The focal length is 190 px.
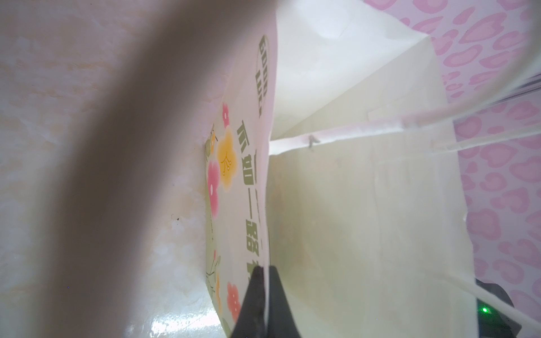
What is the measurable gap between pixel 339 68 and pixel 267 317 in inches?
5.46

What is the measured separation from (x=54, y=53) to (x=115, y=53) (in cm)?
6.4

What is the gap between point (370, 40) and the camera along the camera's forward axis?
0.357ft

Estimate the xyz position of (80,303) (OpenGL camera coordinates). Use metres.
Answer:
(-0.219, -0.150, -0.224)

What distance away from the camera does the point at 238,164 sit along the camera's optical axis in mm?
110

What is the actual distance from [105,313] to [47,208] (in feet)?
0.451

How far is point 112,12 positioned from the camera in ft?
0.910

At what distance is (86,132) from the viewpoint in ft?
0.809

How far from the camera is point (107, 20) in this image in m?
0.273

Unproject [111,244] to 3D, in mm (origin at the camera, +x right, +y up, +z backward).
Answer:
(-198, -91, -243)

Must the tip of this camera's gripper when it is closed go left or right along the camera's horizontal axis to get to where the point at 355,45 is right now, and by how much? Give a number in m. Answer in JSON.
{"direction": "right", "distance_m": 0.054}

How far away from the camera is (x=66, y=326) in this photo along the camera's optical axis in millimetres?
216

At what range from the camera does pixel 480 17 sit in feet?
1.382

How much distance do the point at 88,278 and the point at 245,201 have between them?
0.869 ft

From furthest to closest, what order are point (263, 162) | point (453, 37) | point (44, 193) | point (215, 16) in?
1. point (453, 37)
2. point (215, 16)
3. point (44, 193)
4. point (263, 162)

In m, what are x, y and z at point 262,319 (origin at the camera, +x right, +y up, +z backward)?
(-0.001, -0.048, -0.064)

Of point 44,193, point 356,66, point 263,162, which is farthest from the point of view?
point 44,193

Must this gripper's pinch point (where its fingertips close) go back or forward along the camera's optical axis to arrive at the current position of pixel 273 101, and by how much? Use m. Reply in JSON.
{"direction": "back", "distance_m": 0.018}

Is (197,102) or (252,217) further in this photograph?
(197,102)

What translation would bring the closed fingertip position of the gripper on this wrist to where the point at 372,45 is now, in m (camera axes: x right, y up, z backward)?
(0.065, 0.120, -0.019)

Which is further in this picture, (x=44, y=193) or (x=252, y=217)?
(x=44, y=193)

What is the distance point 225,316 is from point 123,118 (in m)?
0.270

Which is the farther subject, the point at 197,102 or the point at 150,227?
the point at 197,102

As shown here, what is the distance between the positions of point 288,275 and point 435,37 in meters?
0.637

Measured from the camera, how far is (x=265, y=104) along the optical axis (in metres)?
0.082

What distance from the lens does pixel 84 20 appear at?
0.262 m

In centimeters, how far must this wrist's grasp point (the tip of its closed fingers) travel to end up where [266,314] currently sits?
2.8
